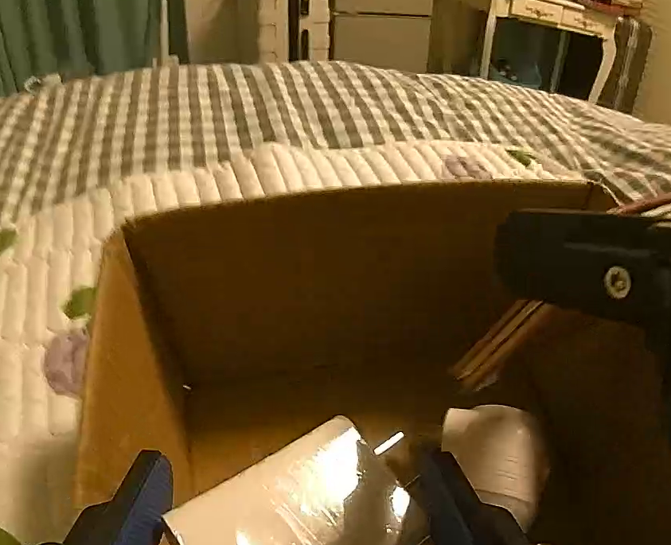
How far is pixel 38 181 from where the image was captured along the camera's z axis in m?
0.330

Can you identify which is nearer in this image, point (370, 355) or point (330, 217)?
point (330, 217)

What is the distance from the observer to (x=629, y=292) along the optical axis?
72mm

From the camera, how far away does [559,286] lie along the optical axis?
0.290 feet

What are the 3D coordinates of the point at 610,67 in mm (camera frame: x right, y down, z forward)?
(1336, -1029, 1959)

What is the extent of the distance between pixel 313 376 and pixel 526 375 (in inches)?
4.35

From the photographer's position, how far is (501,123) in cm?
45.4

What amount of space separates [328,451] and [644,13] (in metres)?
2.767

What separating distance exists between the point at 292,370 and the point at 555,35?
2558mm

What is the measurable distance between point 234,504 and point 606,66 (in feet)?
8.311

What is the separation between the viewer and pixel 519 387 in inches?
9.14

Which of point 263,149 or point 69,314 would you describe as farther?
point 263,149

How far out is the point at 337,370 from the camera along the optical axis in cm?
23.1

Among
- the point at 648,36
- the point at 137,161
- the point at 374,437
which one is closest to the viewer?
the point at 374,437

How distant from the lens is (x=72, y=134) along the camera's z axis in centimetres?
37.3

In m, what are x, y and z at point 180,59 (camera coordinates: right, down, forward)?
(-0.651, -0.952, 1.930)

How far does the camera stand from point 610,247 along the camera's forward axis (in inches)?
3.00

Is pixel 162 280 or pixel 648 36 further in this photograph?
pixel 648 36

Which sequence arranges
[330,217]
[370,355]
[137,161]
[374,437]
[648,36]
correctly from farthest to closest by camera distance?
[648,36], [137,161], [370,355], [374,437], [330,217]

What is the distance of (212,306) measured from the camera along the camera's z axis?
18.5 centimetres

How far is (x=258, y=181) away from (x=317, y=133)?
8.7cm

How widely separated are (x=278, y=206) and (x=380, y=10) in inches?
72.45

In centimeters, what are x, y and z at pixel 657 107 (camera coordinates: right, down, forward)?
(163.6, -88.5, 199.9)
